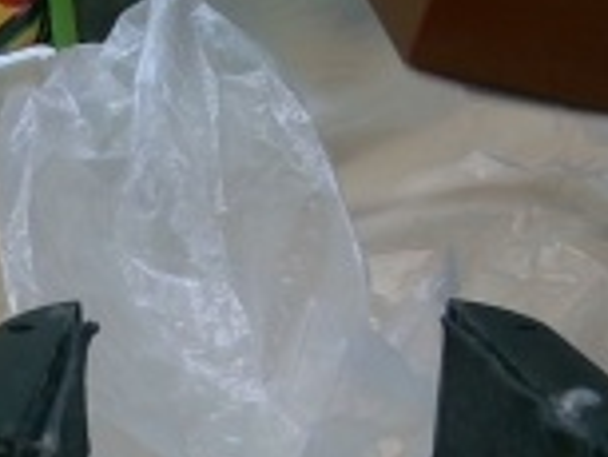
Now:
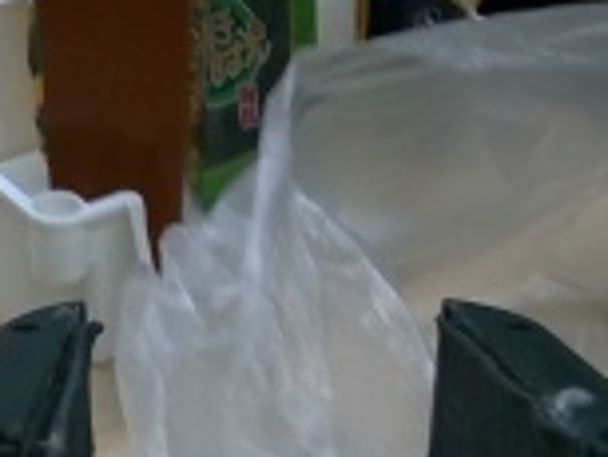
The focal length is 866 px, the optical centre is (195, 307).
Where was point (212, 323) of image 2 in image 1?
[98, 139]
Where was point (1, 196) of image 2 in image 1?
out of view
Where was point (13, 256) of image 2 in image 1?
out of view
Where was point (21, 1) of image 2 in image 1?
out of view
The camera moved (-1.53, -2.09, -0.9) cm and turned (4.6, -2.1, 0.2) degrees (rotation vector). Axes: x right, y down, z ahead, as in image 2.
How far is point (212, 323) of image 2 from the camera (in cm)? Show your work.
In image 1: (98, 139)
Lens distortion: small
Corrected for the turn = (98, 139) rotated by (-4.6, 2.1, -0.2) degrees = (131, 211)
Parallax in y = 211 - 323 = -112 px
Pixels from centre = 211 - 307 = -96 px
Depth = (focal length * move down - pixels from centre * move ahead) / parallax = (866 * (-2.09) - (-96) * (-0.9)) / (-112) = (-1809.94 - 86.4) / (-112) = -1896.34 / (-112) = 16.9 cm
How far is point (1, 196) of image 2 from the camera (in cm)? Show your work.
In image 1: out of view, so can't triangulate
Depth ~ 28.2 cm
